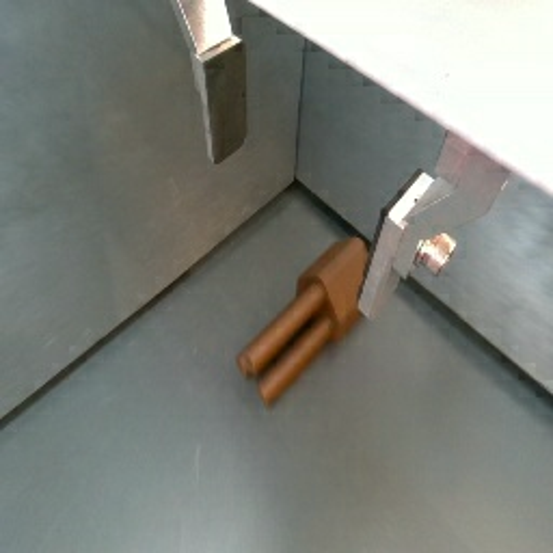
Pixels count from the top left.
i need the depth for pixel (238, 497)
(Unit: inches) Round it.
7 inches

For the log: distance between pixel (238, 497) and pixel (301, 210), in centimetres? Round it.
18 centimetres

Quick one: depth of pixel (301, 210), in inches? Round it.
12 inches

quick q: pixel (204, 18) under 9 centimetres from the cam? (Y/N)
N

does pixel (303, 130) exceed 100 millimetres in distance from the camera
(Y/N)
Y

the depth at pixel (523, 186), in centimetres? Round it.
22 centimetres

